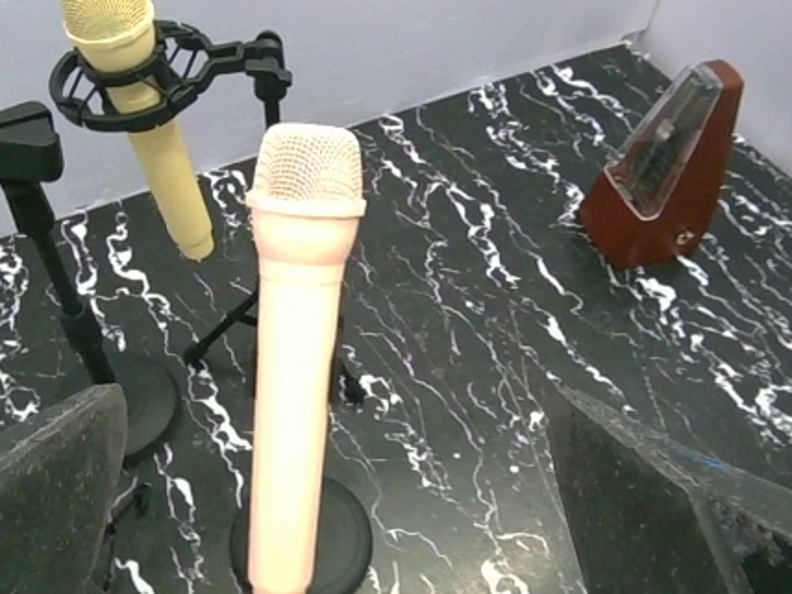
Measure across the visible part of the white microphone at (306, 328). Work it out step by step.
True size ≈ 21.5 cm
Edge pixels: (306, 124), (306, 593)
Size in the image = 593 - 124 = 469 px
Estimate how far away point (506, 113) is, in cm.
88.2
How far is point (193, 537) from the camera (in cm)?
56.5
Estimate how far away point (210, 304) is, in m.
0.70
